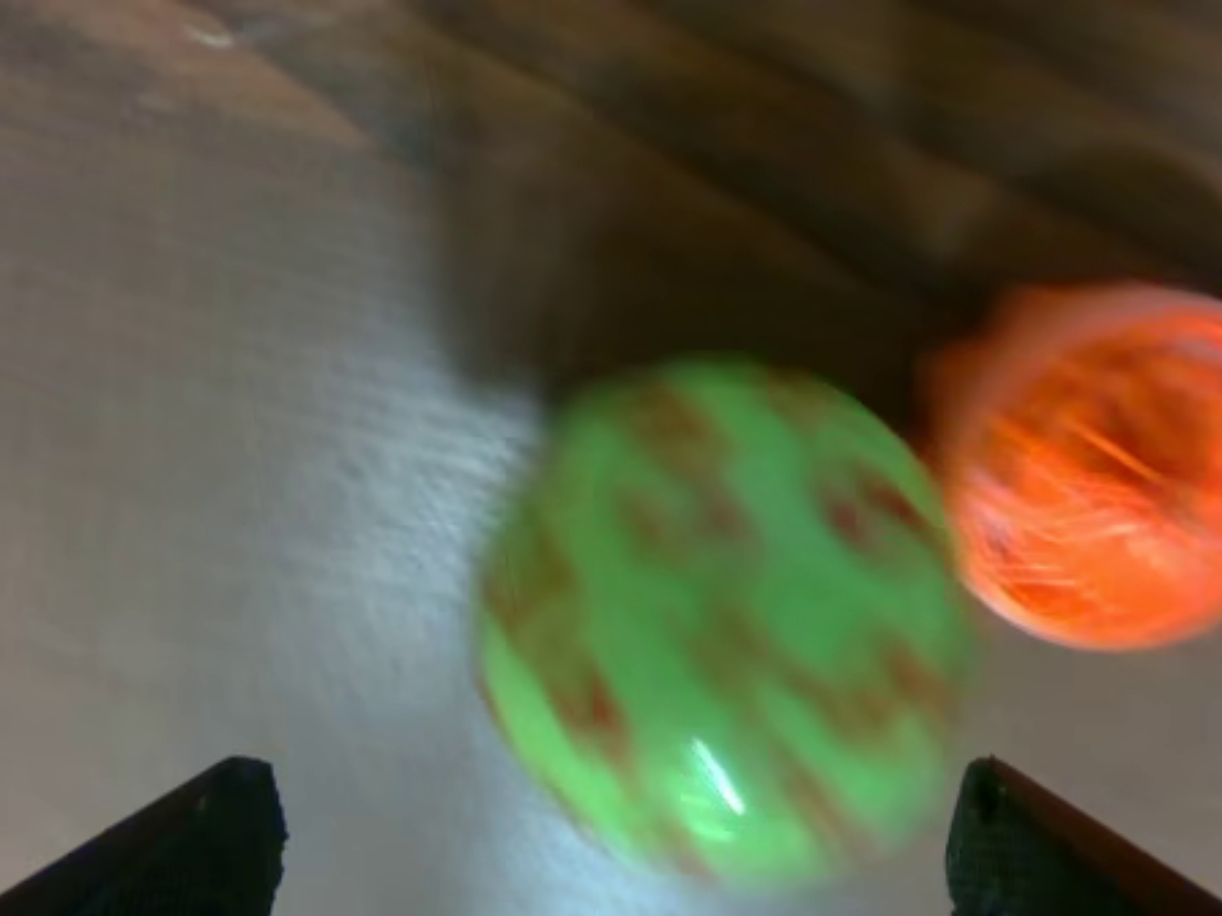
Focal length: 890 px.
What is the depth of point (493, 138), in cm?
12.6
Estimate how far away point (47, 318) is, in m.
0.139
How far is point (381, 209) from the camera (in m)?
0.131
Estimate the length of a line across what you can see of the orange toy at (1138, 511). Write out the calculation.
Physical size ≈ 5.1 cm
Edges: (1126, 285), (1146, 643)
Apparent size = sqrt((1146 - 1126)^2 + (643 - 285)^2) = 359 px
